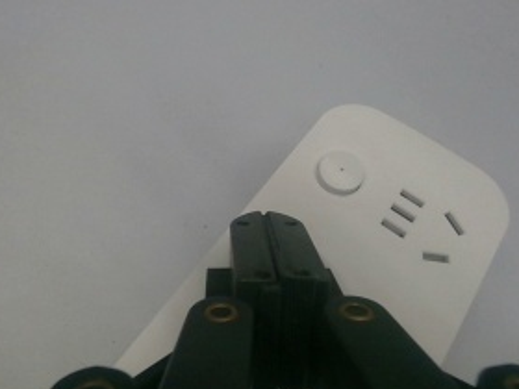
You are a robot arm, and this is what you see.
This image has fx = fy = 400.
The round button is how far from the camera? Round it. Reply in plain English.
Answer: The distance between the lens and the round button is 5 in.
